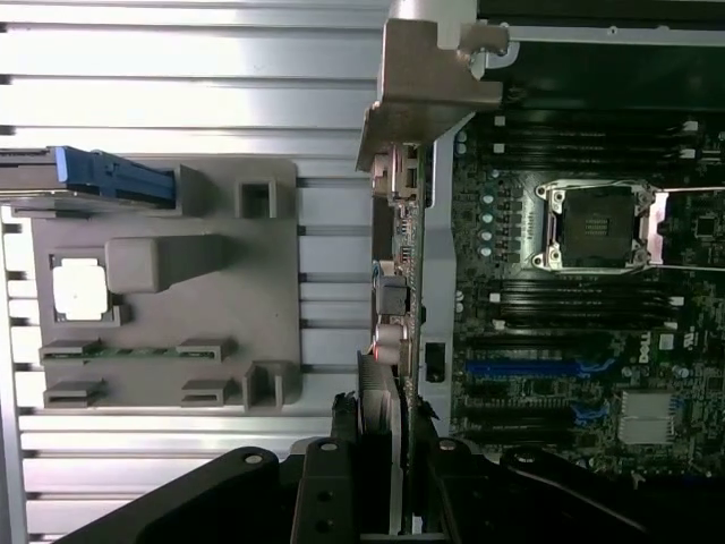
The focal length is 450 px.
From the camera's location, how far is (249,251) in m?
0.370

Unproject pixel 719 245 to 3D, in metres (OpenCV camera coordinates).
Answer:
(0.292, -0.026, 0.360)

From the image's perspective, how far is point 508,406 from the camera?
1.224 feet

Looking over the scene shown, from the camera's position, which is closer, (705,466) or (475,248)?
(475,248)

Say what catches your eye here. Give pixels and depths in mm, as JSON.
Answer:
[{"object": "gpu", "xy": [412, 91], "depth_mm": 89}]

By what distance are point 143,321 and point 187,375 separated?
5.9 cm

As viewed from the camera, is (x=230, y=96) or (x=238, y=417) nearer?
(x=230, y=96)

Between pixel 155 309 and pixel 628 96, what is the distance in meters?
0.393

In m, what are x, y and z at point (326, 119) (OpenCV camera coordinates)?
(-0.028, -0.129, 0.365)

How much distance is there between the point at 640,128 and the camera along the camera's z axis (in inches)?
13.63

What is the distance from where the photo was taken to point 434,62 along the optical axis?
8.8 cm

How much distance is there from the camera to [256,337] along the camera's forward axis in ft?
1.240

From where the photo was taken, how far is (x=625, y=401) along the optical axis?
14.38 inches

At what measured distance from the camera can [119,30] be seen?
35.6 cm

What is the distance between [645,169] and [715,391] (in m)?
0.199

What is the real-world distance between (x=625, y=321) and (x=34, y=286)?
49.6cm

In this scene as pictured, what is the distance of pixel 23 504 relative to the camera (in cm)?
40.0

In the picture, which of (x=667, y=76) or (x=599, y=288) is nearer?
(x=667, y=76)
